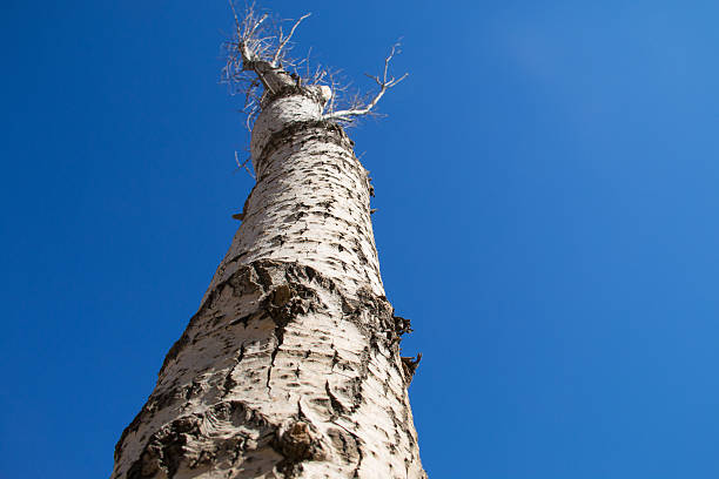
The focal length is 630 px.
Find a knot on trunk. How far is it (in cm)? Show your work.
Pixel: (300, 443)
Endpoints: (277, 438), (323, 450)
Size in pixels = √((323 − 277)² + (450 − 438)²) = 48 px
True size ≈ 5.0 cm
Distance = focal length × true size / size in pixels = 630 × 5.0 / 48 = 65.6 cm
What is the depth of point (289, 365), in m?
0.789
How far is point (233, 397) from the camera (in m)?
0.740
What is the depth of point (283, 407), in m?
0.719
